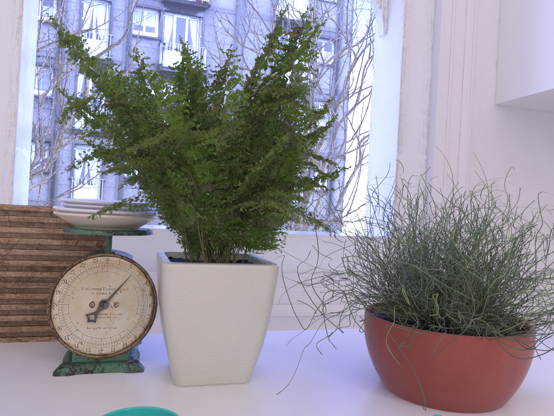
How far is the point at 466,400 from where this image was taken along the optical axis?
0.61 meters

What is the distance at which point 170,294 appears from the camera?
634mm

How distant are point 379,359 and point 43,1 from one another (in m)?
4.55

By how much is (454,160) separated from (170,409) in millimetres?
1155

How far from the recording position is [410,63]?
1447 millimetres

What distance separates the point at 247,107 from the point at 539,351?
76 cm

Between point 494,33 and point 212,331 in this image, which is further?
point 494,33

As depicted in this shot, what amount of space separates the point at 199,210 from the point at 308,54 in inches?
9.9

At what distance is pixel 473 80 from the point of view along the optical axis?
1472mm

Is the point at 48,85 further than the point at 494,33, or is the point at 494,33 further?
the point at 48,85

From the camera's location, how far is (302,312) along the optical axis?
130 centimetres

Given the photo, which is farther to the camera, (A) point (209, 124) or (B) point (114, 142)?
(B) point (114, 142)

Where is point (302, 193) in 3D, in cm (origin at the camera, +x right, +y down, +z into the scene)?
(26, -15, 487)

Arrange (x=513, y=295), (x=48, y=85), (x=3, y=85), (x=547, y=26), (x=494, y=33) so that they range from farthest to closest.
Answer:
(x=48, y=85) → (x=494, y=33) → (x=547, y=26) → (x=3, y=85) → (x=513, y=295)

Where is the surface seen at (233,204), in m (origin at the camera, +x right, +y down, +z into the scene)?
(-0.06, 0.00, 0.67)

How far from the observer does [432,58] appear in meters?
1.47

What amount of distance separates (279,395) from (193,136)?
366 millimetres

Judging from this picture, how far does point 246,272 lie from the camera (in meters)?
0.66

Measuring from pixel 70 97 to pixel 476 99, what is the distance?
4.06ft

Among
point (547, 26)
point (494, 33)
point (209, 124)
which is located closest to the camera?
point (209, 124)

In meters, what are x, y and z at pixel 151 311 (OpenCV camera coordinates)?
(-0.20, 0.16, 0.75)

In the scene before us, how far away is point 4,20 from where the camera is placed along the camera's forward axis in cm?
112

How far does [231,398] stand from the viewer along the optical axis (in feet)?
2.07
